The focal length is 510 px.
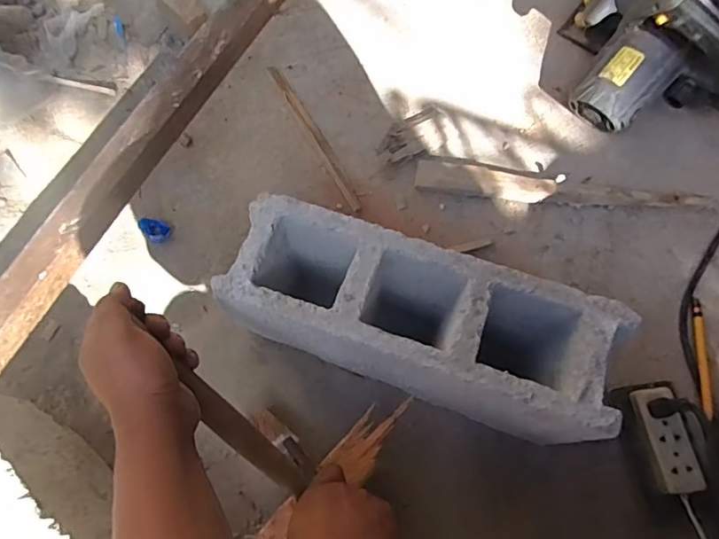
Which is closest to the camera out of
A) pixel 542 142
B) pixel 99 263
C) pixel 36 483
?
pixel 36 483

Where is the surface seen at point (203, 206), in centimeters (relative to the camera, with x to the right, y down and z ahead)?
(-22.5, -9.1, 72.8)

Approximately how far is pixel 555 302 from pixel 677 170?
43.0 centimetres

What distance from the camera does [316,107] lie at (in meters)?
0.79

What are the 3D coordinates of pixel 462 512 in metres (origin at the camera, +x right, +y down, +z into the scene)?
(0.117, 0.279, 0.595)

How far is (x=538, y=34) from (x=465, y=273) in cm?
55.9

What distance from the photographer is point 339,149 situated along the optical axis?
0.77m

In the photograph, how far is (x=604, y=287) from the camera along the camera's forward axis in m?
0.69

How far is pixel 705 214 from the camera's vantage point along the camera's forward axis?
0.72m

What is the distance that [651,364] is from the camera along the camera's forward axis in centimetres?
65.2

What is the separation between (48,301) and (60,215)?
0.09m

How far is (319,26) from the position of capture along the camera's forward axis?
851mm

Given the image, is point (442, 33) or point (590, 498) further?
point (442, 33)

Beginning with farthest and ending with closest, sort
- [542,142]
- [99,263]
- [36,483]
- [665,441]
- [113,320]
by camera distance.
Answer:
[542,142], [99,263], [665,441], [36,483], [113,320]

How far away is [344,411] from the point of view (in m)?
0.64

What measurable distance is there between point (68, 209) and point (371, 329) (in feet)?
1.07

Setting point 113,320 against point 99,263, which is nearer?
point 113,320

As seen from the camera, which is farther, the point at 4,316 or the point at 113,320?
the point at 4,316

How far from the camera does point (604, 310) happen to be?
1.571 feet

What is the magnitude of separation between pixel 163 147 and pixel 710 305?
70.4 cm

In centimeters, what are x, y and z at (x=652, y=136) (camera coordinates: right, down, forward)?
(43.7, -20.0, 79.0)

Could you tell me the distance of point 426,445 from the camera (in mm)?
617

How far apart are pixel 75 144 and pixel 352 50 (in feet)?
1.47
